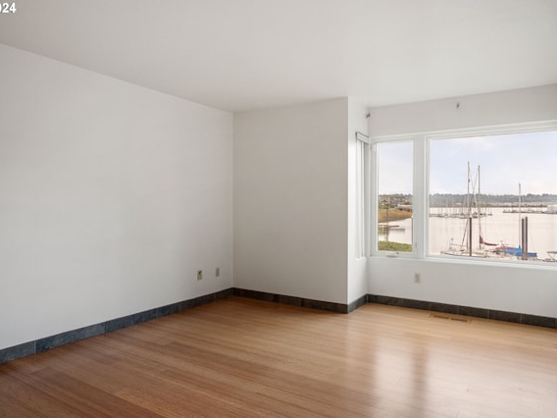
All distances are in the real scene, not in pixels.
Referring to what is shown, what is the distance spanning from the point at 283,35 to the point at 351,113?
1.96 meters

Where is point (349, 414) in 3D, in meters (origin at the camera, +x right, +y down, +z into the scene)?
(0.43, 1.24, 2.37)

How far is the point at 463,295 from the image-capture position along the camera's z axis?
179 inches

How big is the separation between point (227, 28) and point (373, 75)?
1.63 meters

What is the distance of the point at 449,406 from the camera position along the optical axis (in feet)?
8.08

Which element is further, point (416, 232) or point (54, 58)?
point (416, 232)

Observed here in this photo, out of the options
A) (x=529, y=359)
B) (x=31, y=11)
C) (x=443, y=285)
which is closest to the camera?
(x=31, y=11)

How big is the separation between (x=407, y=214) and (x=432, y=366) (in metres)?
2.29

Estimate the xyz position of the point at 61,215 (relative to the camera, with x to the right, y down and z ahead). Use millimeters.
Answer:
(-1946, 57, 3559)

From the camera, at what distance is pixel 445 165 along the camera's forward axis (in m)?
4.80

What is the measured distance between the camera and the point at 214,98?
4.77m

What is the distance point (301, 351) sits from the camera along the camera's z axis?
11.3 feet

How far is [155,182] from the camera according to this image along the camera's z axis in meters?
4.46

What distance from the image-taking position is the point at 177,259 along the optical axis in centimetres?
474

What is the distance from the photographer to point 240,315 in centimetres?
457

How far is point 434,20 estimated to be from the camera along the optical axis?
2.67 m

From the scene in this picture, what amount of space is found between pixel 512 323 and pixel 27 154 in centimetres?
501

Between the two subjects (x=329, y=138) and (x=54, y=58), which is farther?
(x=329, y=138)

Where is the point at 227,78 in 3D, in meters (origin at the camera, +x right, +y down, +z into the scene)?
(-0.52, -1.32, 3.97)

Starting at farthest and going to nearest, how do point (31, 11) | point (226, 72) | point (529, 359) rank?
point (226, 72) → point (529, 359) → point (31, 11)

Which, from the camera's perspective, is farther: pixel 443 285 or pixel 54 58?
pixel 443 285

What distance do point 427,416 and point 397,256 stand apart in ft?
9.32

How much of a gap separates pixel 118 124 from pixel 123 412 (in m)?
2.75
